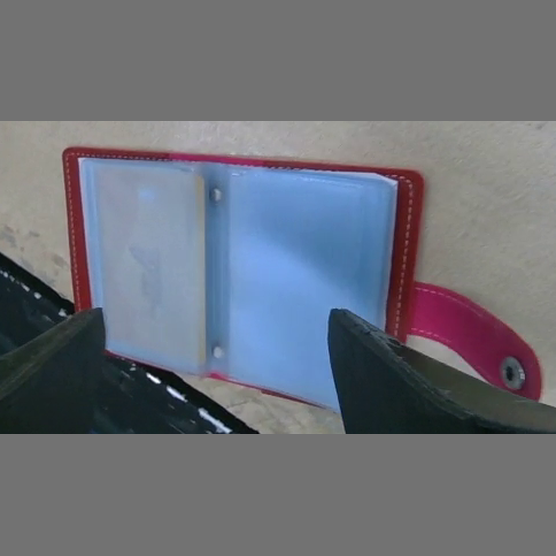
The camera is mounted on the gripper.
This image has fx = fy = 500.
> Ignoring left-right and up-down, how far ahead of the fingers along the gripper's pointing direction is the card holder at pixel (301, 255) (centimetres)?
4.4
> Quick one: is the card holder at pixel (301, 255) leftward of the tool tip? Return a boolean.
False
